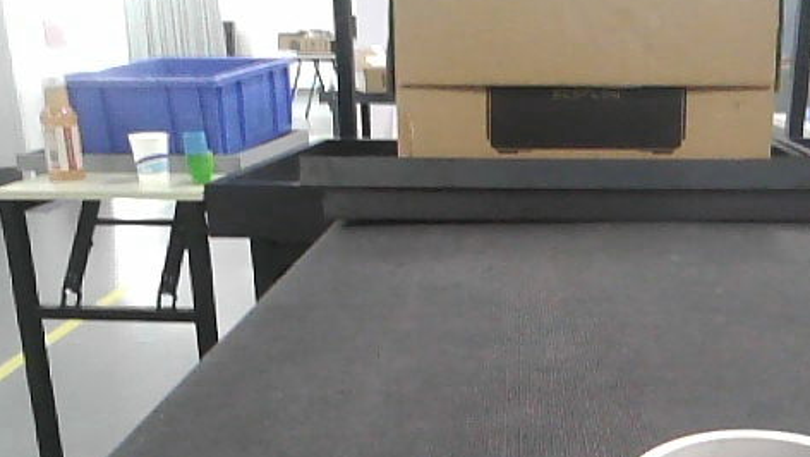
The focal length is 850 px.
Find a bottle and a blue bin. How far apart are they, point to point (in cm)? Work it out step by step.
Bottle: at (59, 129), depth ≈ 148.4 cm
Blue bin: at (179, 100), depth ≈ 158.0 cm
Offset in the image plane ≈ 18.5 cm
Depth offset = 158.0 - 148.4 = 9.6 cm
Distance = √(offset in the image plane² + depth offset²) = √(18.5² + 9.6²) = 20.8 cm
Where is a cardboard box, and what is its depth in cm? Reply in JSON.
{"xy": [586, 62], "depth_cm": 101.0}
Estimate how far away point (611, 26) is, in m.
1.00
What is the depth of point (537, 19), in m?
1.00
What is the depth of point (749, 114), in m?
1.03
